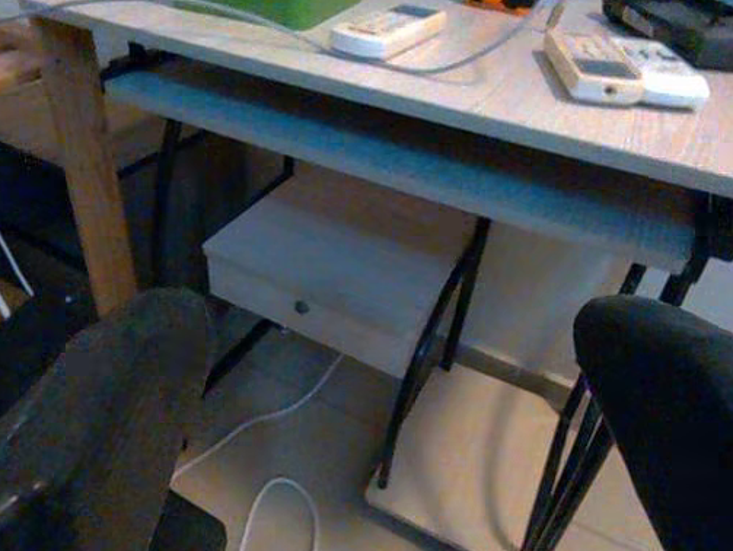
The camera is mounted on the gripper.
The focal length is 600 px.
### Say how far the point at (564, 203) is from the point at (235, 273). Answer in inches. A rough figure will do. Leave out the unit.
20

### Identify whichever of the point at (363, 142) and the point at (115, 197) lies farther from the camera.
point at (115, 197)

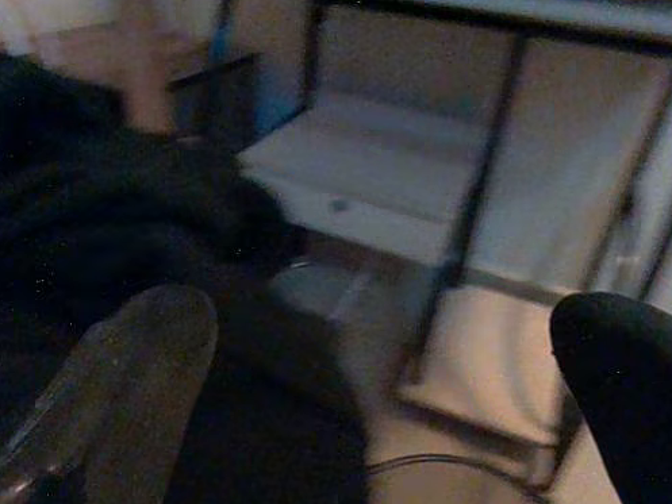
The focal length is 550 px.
### Say how far the point at (139, 374) is from the point at (661, 422). Answer in inches. A rough figure will do. Leave out the unit.
3

### Identify whichever of the point at (139, 374) and the point at (592, 270) lies farther from the camera.
point at (592, 270)

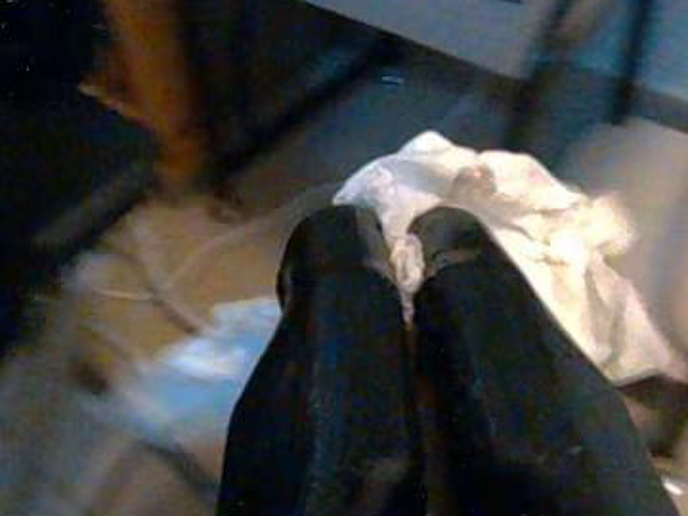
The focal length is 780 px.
### Say how far the point at (318, 249) is from the point at (509, 29). Answer in inches. A rough figure will do. Leave out the unit.
23

### Identify whichever of the point at (482, 339) and the point at (224, 48) lies farther from the camera.
point at (224, 48)

